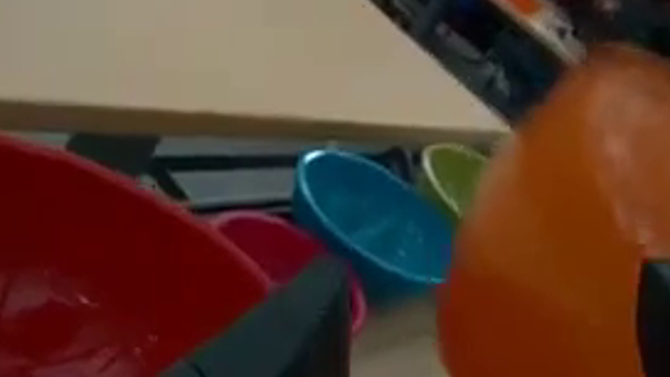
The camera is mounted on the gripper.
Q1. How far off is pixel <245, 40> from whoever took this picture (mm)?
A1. 884 millimeters

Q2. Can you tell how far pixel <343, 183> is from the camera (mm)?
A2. 680 millimeters

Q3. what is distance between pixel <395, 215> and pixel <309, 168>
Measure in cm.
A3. 9 centimeters

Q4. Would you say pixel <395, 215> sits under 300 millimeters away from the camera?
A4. Nope

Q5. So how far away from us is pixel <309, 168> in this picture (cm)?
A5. 65 centimeters

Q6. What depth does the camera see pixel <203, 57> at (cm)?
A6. 79 centimeters

